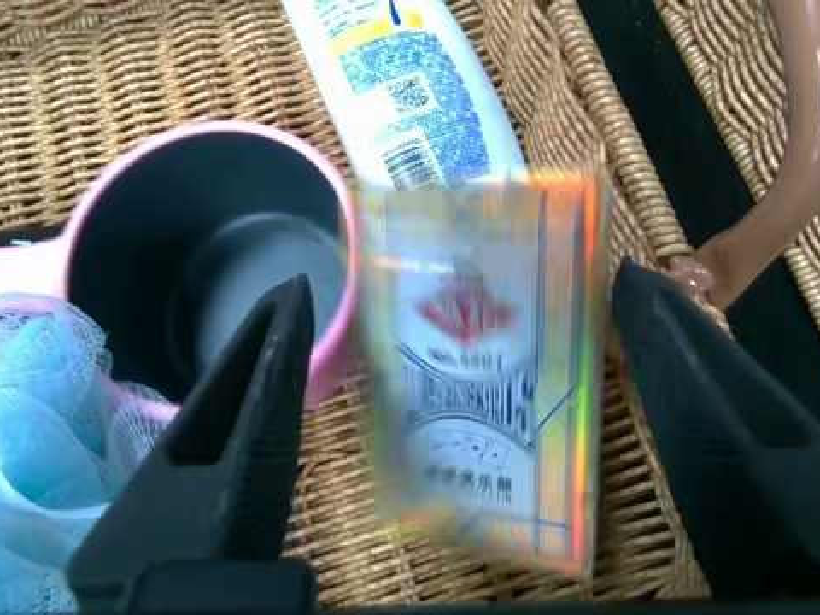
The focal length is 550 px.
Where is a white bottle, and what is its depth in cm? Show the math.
Location: (415, 110)
Opposite edges: (333, 117), (476, 56)
Size in pixels = √((476 - 333)² + (117 - 56)²) = 155 px
Actual size ≈ 5.7 cm
Distance = focal length · actual size / size in pixels = 550 · 5.7 / 155 = 20.2 cm
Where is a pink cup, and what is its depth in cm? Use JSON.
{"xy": [214, 214], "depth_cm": 19.7}
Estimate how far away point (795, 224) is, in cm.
11.4
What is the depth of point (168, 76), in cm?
24.0
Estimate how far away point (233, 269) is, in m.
0.203
